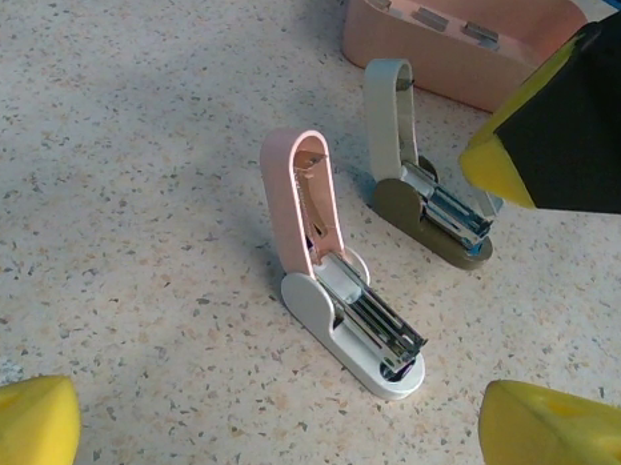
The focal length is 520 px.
camera-to-pink tray at [451, 47] distance (cm) = 32
pre-approach TCP alignment for the pink tray at [451, 47] (cm; use signs: + is right and up) = [+10, +2]
camera-to-white stapler at [344, 300] distance (cm) = 20
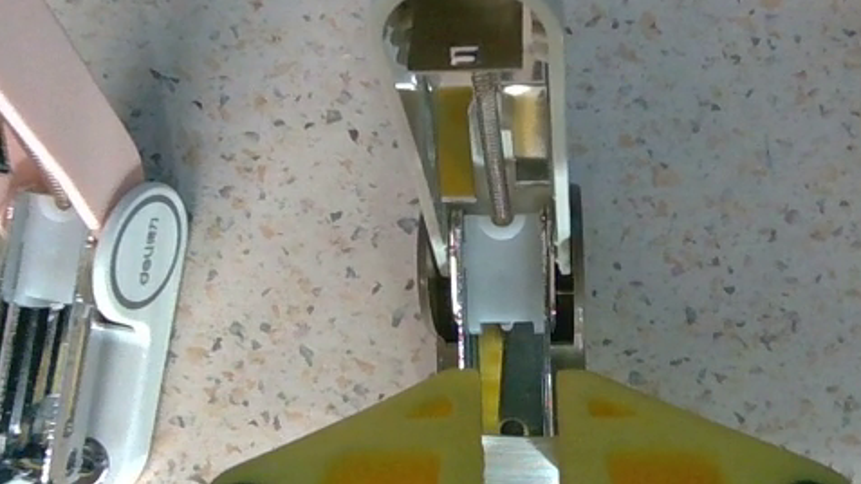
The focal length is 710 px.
camera-to-grey stapler at [482, 132] distance (cm) = 9
pre-approach TCP alignment for the grey stapler at [482, 132] (cm; count right and up as positive) = [-1, +3]
